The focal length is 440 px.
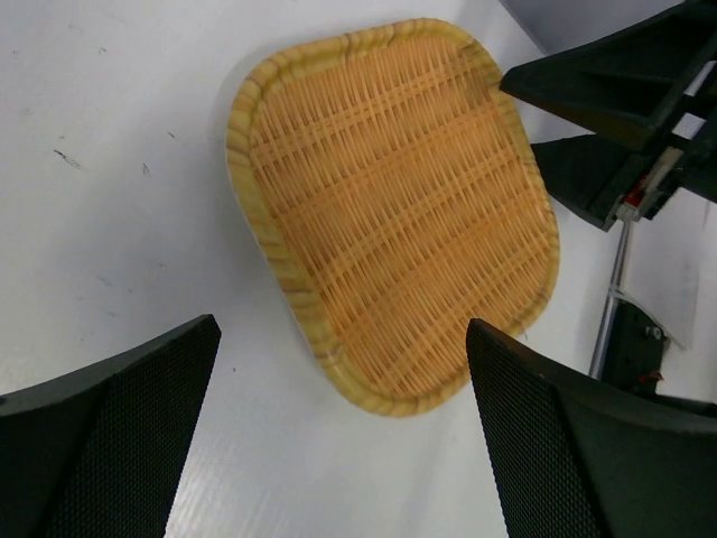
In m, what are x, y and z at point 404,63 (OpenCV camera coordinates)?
(0.025, -0.109, 0.229)

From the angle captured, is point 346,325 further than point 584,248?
No

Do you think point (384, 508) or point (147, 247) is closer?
point (147, 247)

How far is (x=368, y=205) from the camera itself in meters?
0.215

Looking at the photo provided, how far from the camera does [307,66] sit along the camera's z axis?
199 millimetres

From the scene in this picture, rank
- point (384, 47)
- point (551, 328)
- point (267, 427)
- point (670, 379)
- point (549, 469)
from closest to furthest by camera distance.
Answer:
point (549, 469)
point (267, 427)
point (384, 47)
point (551, 328)
point (670, 379)

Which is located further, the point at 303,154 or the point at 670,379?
the point at 670,379

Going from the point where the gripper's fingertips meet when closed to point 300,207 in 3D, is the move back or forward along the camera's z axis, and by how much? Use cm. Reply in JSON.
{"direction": "forward", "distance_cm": 4.6}

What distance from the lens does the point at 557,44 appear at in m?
0.368

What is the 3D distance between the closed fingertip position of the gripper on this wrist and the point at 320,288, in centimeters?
5.2

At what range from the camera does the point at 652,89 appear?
0.184 m

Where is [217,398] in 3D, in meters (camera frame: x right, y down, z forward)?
(-0.060, 0.055, 0.188)

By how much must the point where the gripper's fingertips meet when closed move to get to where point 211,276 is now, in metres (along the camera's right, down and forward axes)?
(-0.057, -0.016, 0.040)

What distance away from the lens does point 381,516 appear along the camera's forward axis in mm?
229

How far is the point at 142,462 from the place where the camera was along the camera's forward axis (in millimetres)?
99

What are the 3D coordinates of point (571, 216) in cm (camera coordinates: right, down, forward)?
(16.2, -4.1, 32.9)

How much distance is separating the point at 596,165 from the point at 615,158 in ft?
0.036

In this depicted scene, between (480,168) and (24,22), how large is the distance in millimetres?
219

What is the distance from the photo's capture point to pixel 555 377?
92 mm

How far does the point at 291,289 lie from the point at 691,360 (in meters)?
0.429

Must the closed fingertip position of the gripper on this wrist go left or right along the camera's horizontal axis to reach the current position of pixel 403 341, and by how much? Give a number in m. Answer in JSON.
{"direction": "right", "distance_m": 0.030}

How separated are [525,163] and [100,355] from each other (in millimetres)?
254

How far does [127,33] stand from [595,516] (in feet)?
0.712

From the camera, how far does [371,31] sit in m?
0.217

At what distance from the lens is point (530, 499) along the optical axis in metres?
0.093

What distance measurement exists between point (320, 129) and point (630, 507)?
18.0cm

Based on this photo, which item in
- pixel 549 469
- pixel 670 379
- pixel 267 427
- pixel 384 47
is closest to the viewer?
pixel 549 469
